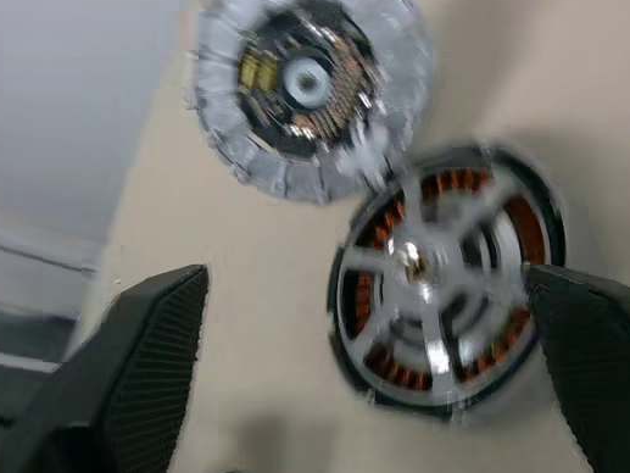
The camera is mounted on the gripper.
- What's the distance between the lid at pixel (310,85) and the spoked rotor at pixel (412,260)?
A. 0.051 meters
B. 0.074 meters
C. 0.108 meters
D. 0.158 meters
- B
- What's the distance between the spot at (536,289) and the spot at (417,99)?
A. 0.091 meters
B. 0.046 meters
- A
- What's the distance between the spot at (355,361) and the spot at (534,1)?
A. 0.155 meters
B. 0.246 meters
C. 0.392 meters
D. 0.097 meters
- A
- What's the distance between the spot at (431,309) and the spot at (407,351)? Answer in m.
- 0.016 meters.
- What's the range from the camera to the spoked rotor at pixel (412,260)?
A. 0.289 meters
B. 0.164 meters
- B
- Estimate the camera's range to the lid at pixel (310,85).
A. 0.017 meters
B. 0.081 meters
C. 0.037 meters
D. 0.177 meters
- D
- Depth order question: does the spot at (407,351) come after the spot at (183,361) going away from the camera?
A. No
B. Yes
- B
